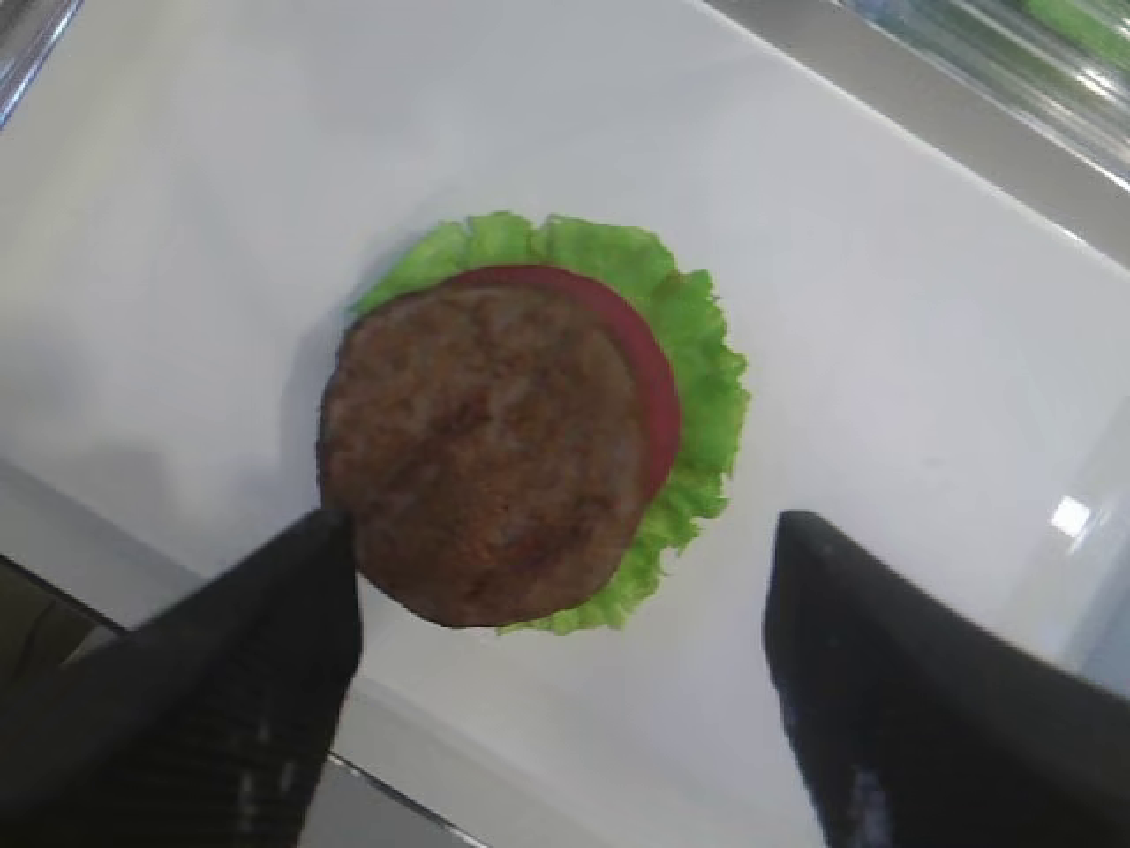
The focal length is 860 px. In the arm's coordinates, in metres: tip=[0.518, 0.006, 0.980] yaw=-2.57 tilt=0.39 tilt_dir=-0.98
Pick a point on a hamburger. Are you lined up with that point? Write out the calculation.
Hamburger: at (535, 398)
Spot straight below the gripper: (567, 500)
Error right in the picture ≈ -0.009 m
Error up in the picture ≈ 0.027 m
Picture right, in the arm's axes = (cos(yaw), sin(yaw)) = (cos(-2.57), sin(-2.57)) = (-0.841, -0.541)
Picture up, in the arm's axes = (-sin(yaw), cos(yaw)) = (0.541, -0.841)
Move = error right · picture right + error up · picture up = -0.009 · (-0.841, -0.541) + 0.027 · (0.541, -0.841) = (0.022, -0.018) m
New position = tip + move = (0.518, 0.006) + (0.022, -0.018) = (0.540, -0.012) m
Length of the move = √(0.022² + (-0.018)²) = 0.028 m
Lined up (within 0.02 m)? 0.028 ≥ 0.02, so no
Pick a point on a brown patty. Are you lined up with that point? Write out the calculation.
Brown patty: at (484, 440)
Spot straight below the gripper: (567, 500)
Error right in the picture ≈ -0.022 m
Error up in the picture ≈ 0.015 m
Picture right, in the arm's axes = (cos(yaw), sin(yaw)) = (cos(-2.57), sin(-2.57)) = (-0.841, -0.541)
Picture up, in the arm's axes = (-sin(yaw), cos(yaw)) = (0.541, -0.841)
Move = error right · picture right + error up · picture up = -0.022 · (-0.841, -0.541) + 0.015 · (0.541, -0.841) = (0.027, -0.001) m
New position = tip + move = (0.518, 0.006) + (0.027, -0.001) = (0.545, 0.005) m
Length of the move = √(0.027² + (-0.001)²) = 0.027 m
Lined up (within 0.02 m)? 0.027 ≥ 0.02, so no
